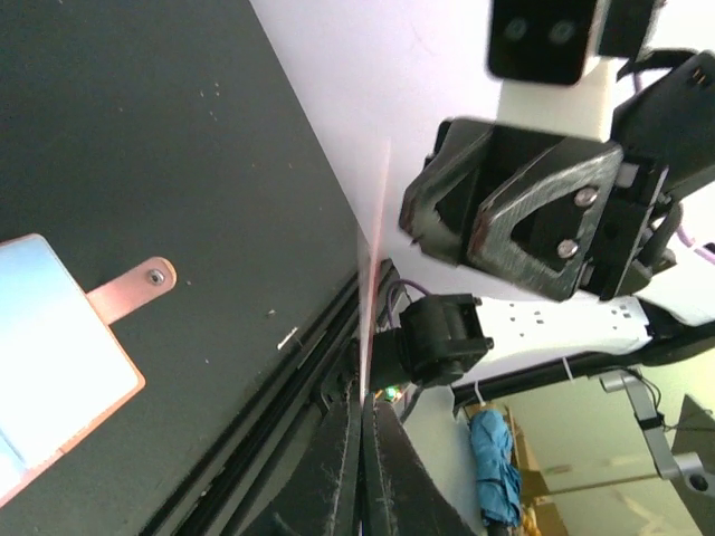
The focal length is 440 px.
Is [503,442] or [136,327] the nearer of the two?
[136,327]

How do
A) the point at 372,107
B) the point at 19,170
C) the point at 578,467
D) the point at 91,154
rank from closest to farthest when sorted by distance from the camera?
the point at 19,170 → the point at 91,154 → the point at 372,107 → the point at 578,467

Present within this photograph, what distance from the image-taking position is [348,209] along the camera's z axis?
0.687 m

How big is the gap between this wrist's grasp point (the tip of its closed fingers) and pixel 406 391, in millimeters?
538

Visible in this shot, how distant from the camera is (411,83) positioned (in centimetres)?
69.4

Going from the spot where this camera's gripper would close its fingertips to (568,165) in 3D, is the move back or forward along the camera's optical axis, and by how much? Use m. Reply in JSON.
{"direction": "forward", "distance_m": 0.051}

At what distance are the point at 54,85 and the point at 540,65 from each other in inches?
11.67

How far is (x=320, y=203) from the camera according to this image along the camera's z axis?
23.68 inches

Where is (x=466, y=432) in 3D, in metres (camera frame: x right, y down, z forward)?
(0.199, 0.299, 0.809)

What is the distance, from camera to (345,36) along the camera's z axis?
2.284ft

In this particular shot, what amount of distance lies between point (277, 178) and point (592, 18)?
39.9 cm

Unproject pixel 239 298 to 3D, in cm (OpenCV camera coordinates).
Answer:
(-10.2, 2.3, 37.5)

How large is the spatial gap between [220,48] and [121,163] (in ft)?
0.872

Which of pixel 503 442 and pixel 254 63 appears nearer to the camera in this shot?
pixel 254 63

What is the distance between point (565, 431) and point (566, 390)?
12.78 inches

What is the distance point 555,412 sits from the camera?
10.448ft

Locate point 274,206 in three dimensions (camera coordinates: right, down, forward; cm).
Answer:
(-9.3, -7.2, 48.5)

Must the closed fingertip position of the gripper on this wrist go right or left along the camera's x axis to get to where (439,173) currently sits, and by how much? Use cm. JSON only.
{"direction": "right", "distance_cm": 2.6}

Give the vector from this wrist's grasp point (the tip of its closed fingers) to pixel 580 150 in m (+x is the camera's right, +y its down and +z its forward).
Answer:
(0.079, -0.076, 0.060)

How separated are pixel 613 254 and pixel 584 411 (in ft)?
11.284

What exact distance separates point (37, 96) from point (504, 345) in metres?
0.424

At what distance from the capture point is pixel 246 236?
41.8cm

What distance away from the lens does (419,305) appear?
457 mm

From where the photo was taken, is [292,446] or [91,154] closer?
[91,154]

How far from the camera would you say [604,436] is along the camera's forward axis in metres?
3.096

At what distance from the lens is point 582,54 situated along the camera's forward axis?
0.167 m

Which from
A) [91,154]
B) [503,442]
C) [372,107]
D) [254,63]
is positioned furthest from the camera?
[503,442]
